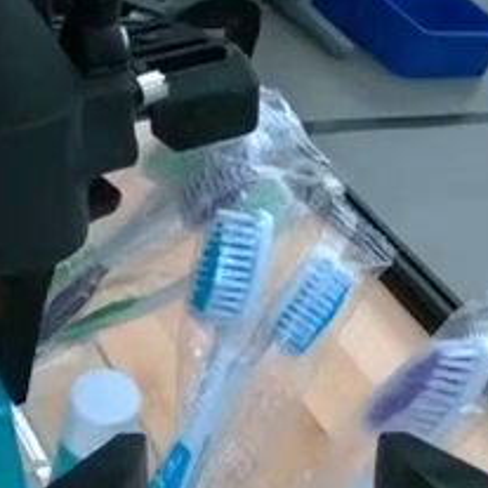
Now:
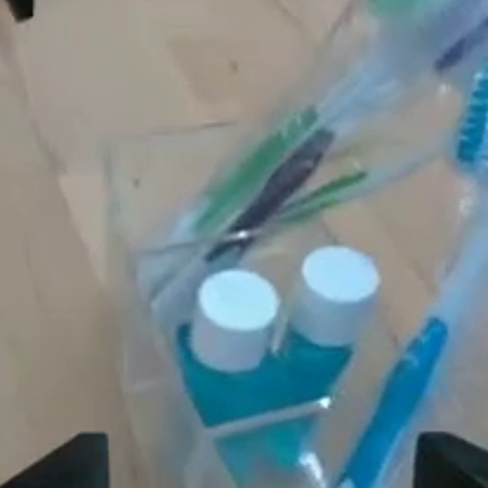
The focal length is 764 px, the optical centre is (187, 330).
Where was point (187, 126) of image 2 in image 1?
out of view
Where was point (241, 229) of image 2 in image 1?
hidden
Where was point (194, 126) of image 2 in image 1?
out of view
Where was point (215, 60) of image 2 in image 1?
hidden
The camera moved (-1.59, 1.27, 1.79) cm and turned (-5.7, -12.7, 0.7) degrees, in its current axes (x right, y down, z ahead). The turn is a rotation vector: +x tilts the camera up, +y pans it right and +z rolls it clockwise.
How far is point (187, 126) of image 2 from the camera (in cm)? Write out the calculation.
Same point in image 1: out of view, so can't triangulate
Depth by eye ≈ 41.3 cm
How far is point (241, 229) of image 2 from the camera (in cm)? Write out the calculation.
Same point in image 1: hidden, so can't triangulate
Depth by eye ≈ 25.5 cm
